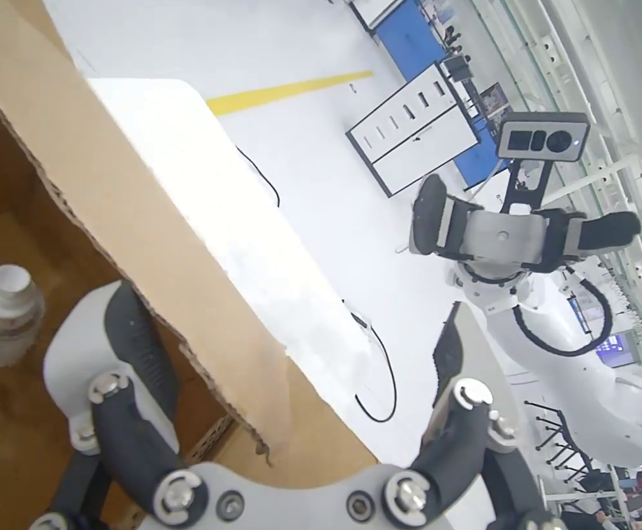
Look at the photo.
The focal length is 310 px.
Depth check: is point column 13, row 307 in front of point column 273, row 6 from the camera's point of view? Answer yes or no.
Yes

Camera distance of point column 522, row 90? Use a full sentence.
From the look of it, point column 522, row 90 is 5.38 m from the camera.

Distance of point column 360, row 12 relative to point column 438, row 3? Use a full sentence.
The segment joining point column 438, row 3 and point column 360, row 12 has a length of 1.37 m.

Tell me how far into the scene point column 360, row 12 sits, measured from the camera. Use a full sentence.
Looking through the camera, point column 360, row 12 is about 4.74 m away.

